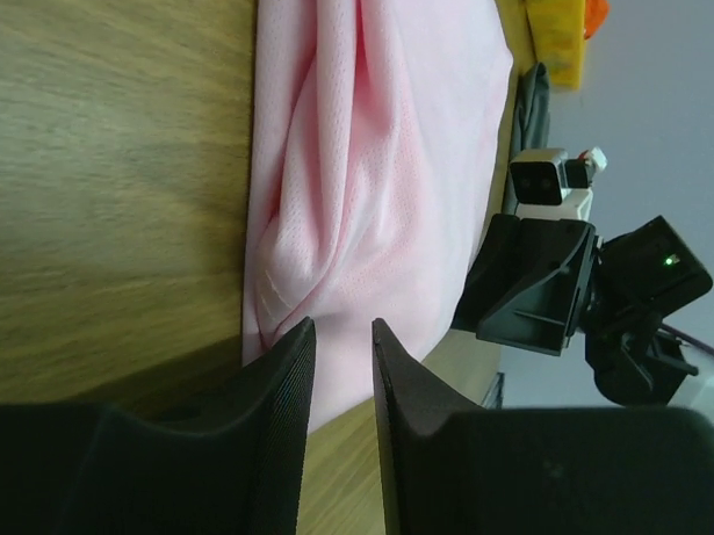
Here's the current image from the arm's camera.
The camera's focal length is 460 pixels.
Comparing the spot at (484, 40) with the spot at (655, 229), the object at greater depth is the spot at (655, 229).
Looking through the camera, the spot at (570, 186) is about 364 mm away.
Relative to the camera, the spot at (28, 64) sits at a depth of 73 mm.
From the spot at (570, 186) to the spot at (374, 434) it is 255 mm.
